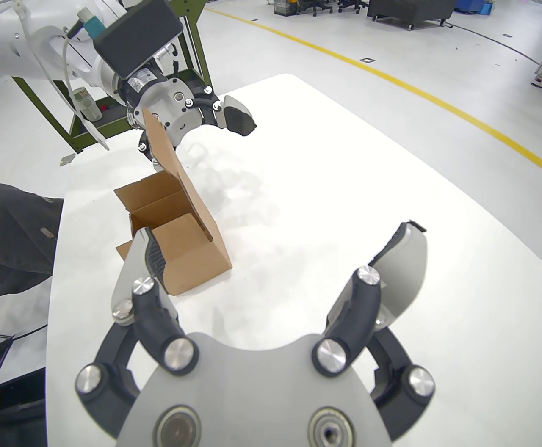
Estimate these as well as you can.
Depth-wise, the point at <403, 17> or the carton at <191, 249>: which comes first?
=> The carton at <191, 249>
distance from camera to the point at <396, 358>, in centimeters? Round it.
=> 7 cm
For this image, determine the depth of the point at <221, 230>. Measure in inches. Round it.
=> 12 in
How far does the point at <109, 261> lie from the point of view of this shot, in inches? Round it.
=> 12 in
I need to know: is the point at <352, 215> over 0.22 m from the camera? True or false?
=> True
